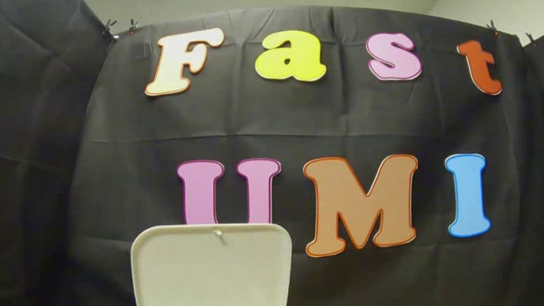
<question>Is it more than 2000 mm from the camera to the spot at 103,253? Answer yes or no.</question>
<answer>No.</answer>
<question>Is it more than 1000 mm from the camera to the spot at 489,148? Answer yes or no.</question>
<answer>No.</answer>
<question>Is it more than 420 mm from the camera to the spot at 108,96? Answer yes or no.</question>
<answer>Yes.</answer>
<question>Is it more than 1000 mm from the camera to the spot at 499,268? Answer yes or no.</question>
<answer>No.</answer>
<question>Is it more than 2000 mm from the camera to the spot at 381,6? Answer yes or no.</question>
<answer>No.</answer>
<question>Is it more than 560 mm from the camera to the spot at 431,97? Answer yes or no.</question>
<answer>Yes.</answer>
